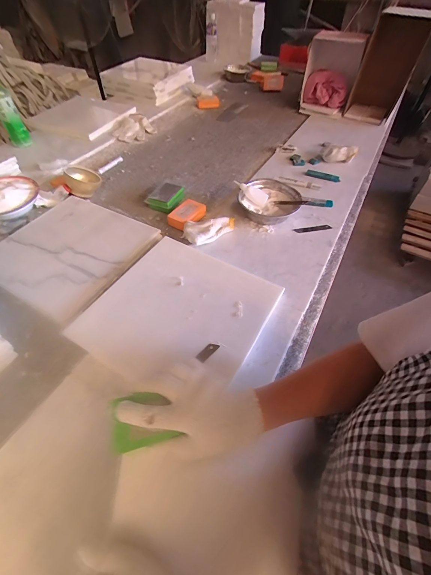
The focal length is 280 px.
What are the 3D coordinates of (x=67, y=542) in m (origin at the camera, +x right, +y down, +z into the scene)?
(-0.176, 0.304, 0.328)

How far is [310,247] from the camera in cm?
66.1

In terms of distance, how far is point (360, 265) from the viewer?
5.494ft

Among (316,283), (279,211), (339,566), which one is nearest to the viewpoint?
(339,566)

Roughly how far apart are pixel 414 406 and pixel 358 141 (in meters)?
1.12

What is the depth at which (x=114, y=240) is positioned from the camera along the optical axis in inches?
25.63

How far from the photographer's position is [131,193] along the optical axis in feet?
2.61

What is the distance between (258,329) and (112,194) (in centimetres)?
59.0

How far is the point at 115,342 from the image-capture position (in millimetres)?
489

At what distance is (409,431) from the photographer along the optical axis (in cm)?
21.1

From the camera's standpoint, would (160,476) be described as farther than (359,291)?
No

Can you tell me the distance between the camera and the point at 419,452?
0.634ft

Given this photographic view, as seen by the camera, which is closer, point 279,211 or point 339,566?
point 339,566

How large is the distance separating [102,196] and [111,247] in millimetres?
244

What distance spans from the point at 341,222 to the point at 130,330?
590 mm

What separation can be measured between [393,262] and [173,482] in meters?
1.86

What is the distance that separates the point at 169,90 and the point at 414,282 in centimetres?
164.9

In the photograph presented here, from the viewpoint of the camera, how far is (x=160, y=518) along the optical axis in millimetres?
307

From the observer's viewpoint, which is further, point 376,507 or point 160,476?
point 160,476

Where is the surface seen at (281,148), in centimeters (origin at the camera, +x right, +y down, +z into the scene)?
(22.7, -48.0, 94.8)

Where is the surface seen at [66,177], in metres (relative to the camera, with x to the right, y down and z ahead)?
(-0.387, -0.286, 0.716)

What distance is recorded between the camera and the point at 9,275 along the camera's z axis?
583 millimetres

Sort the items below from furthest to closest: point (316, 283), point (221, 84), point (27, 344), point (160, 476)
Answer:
point (221, 84), point (316, 283), point (27, 344), point (160, 476)
